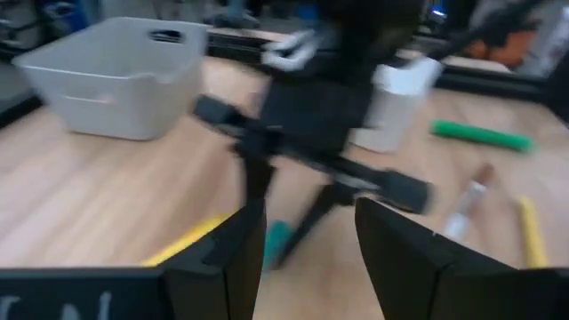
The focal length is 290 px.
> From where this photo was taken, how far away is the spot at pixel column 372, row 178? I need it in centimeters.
19.6
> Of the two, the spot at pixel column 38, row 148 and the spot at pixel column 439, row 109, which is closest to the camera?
spot at pixel column 38, row 148
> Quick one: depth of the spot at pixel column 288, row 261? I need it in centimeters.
22.9
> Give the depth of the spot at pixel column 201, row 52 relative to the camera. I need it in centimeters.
42.1
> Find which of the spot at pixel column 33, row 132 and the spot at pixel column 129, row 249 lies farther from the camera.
spot at pixel column 33, row 132
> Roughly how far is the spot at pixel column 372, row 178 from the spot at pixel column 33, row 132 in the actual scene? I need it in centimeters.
38.9
